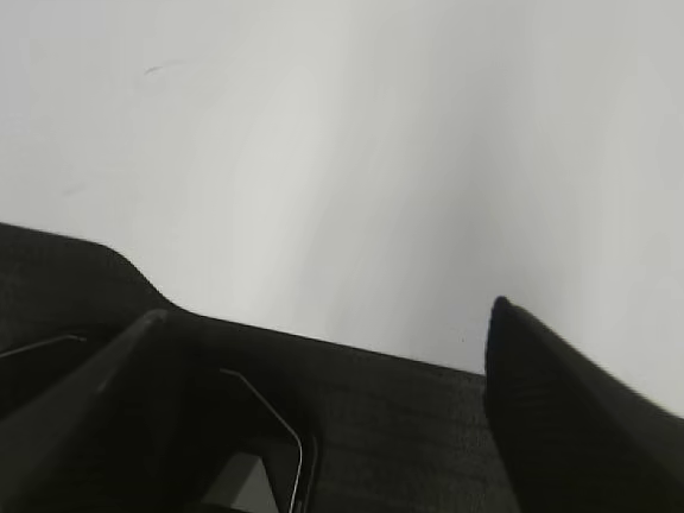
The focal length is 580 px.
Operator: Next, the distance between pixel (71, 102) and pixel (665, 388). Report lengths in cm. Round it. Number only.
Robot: 34
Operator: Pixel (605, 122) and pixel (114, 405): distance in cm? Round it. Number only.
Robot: 30
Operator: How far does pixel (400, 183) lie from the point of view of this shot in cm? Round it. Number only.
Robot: 31
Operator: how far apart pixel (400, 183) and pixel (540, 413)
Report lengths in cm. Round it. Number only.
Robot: 22
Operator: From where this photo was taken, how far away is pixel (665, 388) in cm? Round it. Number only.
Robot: 30
